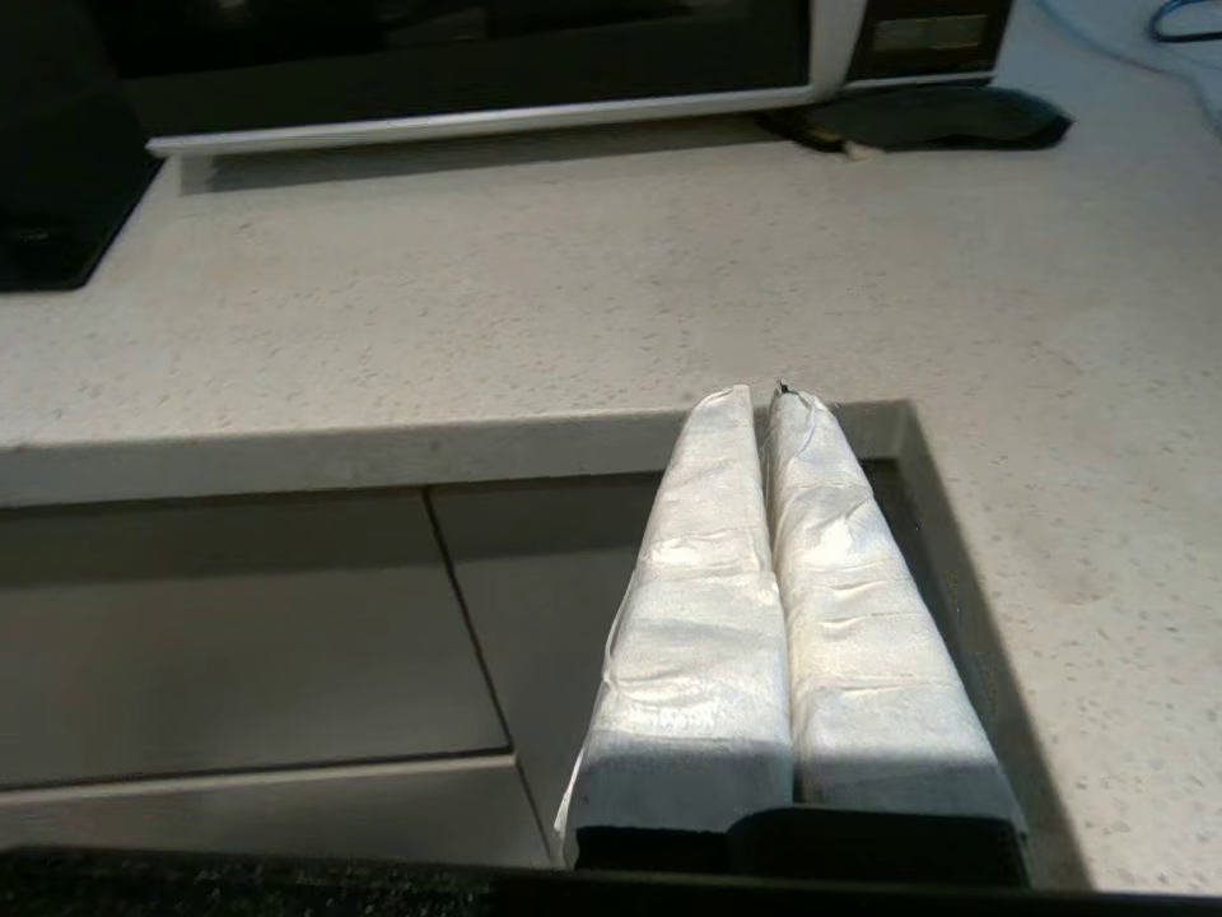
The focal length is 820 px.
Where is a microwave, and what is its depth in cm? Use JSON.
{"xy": [250, 74], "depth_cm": 40.7}
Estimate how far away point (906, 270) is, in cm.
38.6
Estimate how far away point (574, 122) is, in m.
0.463
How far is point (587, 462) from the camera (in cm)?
34.8
